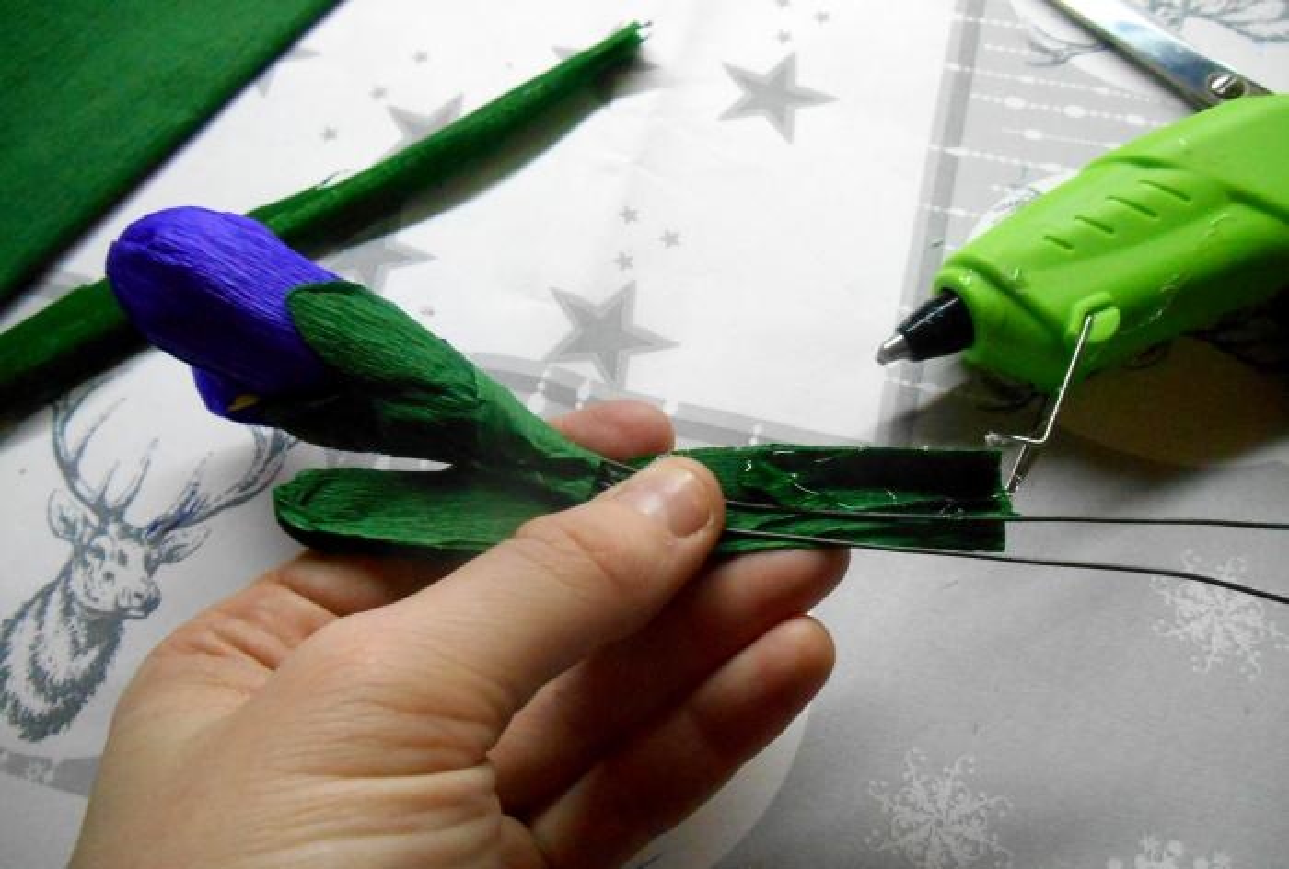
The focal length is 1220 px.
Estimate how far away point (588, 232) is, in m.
0.28
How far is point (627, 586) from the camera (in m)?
0.20
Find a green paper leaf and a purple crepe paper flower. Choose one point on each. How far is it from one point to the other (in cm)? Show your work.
Green paper leaf: at (418, 396), depth ≈ 22.3 cm
Purple crepe paper flower: at (218, 302), depth ≈ 21.3 cm
Difference across the image ≈ 3.7 cm
Depth difference = 22.3 - 21.3 = 1.0 cm
Total distance = √(difference across the image² + depth difference²) = √(3.7² + 1.0²) = 3.8 cm
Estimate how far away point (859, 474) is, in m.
0.23
